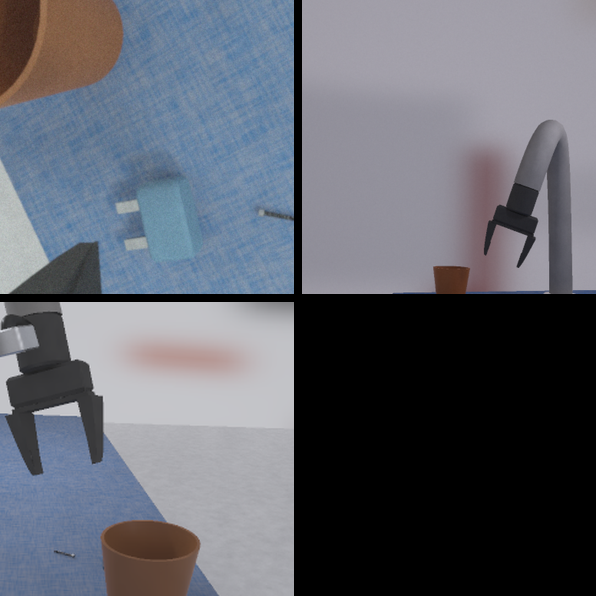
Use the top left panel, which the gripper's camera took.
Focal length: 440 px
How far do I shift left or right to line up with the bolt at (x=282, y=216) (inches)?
1.5 inches to the right
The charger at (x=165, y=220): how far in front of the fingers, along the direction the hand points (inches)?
approximately 4.0 inches
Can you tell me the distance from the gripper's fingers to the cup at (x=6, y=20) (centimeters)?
approximately 19.9 centimeters
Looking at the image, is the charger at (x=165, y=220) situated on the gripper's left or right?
left
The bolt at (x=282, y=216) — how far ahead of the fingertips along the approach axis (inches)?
approximately 3.9 inches
